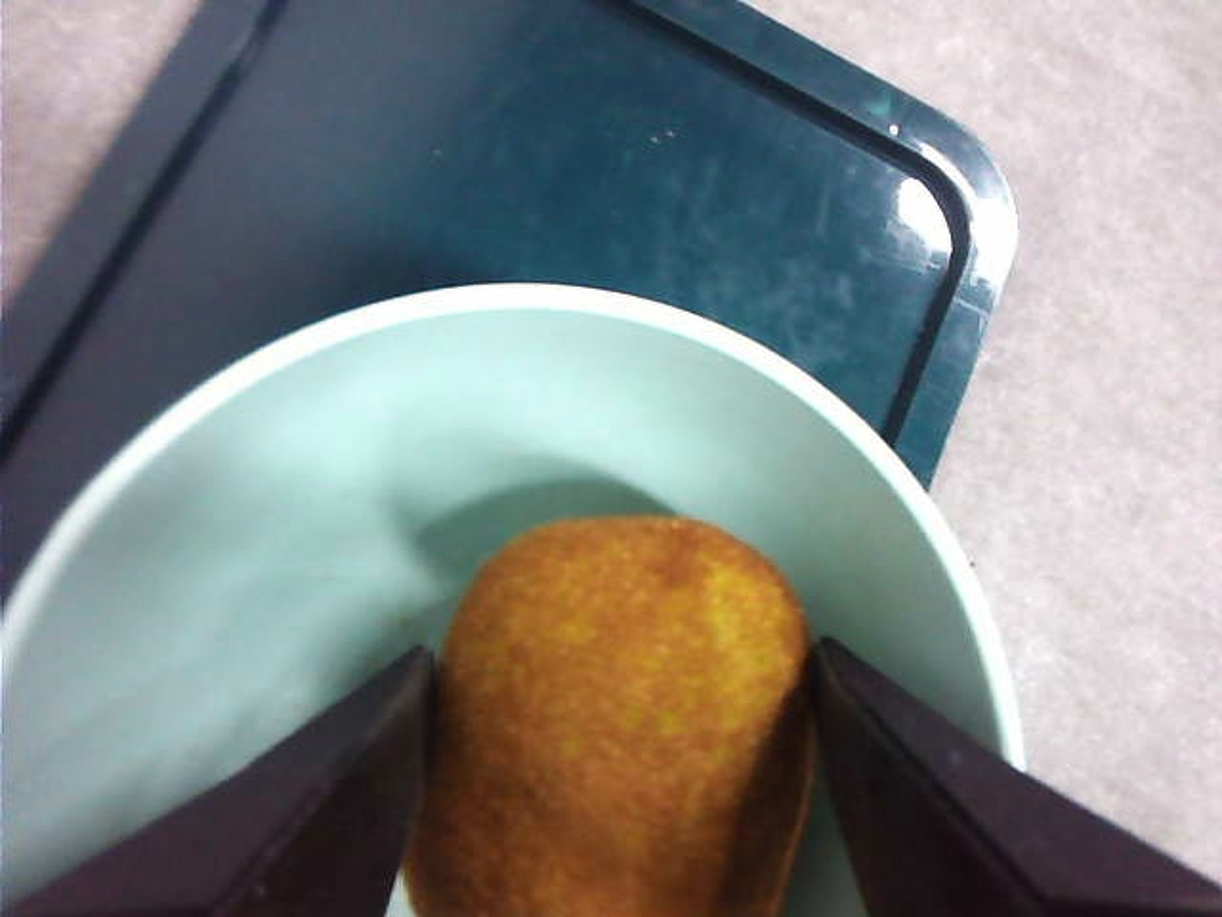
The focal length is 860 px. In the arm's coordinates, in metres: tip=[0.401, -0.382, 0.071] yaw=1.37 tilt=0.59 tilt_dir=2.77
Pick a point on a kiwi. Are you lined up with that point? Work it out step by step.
Kiwi: pixel (611, 719)
Going straight down, the gripper lands at: (632, 668)
Offset right in the image ≈ -0.005 m
Offset up in the image ≈ -0.005 m
Image right, in the arm's axes = (cos(yaw), sin(yaw)) = (cos(1.37), sin(1.37)) = (0.199, 0.980)
Image up, in the arm's axes = (-sin(yaw), cos(yaw)) = (-0.980, 0.199)
Move = offset right · image right + offset up · image up = -0.005 · (0.199, 0.980) + (-0.005) · (-0.980, 0.199) = (0.004, -0.006) m
New position = tip + move = (0.401, -0.382) + (0.004, -0.006) = (0.405, -0.388) m
Distance to move = √(0.004² + (-0.006)²) = 0.007 m
Lined up (within 0.02 m)? 0.007 < 0.02, so yes
